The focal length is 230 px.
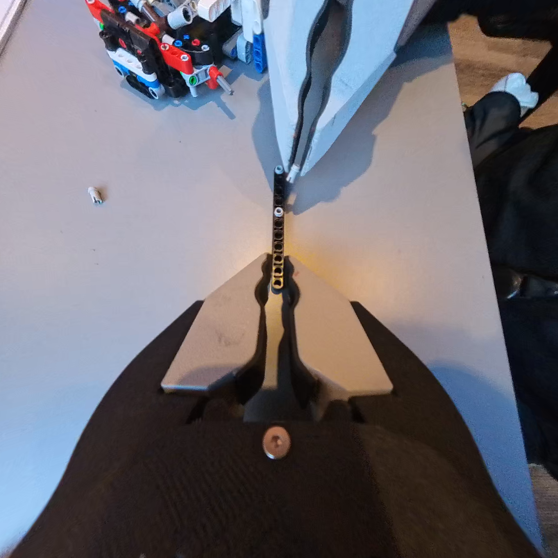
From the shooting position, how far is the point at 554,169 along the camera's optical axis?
191mm

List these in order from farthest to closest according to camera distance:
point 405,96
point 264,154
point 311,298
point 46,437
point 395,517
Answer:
point 405,96 → point 264,154 → point 46,437 → point 311,298 → point 395,517

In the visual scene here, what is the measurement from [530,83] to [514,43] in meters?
1.58

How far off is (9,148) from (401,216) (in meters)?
0.28

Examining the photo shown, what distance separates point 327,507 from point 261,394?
0.326 feet

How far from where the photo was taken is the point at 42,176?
15.6 centimetres

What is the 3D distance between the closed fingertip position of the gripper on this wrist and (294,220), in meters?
0.03

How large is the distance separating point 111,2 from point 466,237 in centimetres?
29.6

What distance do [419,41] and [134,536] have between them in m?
0.35

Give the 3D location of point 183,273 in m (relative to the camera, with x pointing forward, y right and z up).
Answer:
(0.148, -0.061, 0.004)

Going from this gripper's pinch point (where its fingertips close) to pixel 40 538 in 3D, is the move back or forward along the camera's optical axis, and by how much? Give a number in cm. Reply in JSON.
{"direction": "back", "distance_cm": 11.1}

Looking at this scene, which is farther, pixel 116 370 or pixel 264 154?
pixel 264 154

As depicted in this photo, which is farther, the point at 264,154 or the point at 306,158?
the point at 264,154

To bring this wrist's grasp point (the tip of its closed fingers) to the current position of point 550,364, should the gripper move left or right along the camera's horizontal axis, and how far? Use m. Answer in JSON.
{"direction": "right", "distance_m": 0.215}

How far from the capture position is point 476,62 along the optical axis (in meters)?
1.19

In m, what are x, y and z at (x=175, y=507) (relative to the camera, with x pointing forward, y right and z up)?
(0.041, -0.018, -0.040)

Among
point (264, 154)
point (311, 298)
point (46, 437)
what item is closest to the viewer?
point (311, 298)

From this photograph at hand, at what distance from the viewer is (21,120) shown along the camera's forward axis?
16.4 centimetres

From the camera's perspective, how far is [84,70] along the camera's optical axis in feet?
0.58

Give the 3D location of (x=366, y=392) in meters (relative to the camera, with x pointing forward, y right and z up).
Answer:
(0.064, 0.024, -0.031)

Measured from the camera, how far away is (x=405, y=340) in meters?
0.15

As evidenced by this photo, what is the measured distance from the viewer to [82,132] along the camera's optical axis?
0.545ft

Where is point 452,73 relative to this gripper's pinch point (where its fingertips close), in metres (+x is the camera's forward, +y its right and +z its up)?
(0.055, 0.154, 0.167)

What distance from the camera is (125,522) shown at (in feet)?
0.13

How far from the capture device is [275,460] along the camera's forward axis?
0.05 m

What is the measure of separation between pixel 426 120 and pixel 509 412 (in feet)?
0.72
